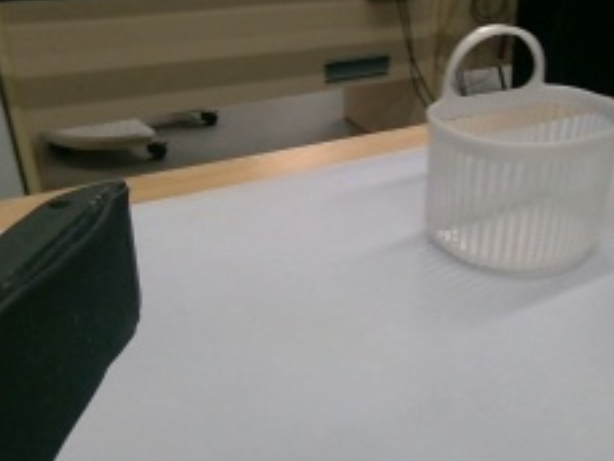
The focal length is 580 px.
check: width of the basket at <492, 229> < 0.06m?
No.

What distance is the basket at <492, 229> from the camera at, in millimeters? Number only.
362

